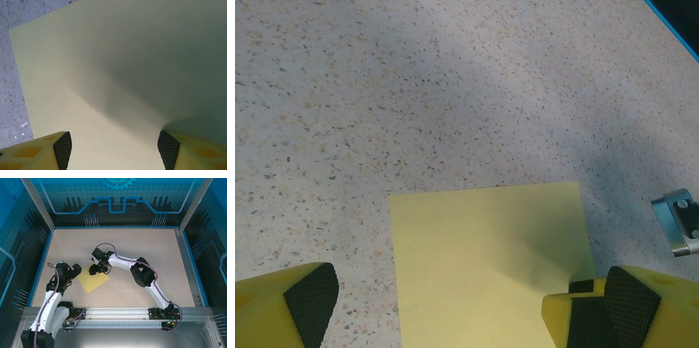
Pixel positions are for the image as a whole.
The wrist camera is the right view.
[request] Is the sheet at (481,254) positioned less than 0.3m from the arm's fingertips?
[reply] Yep
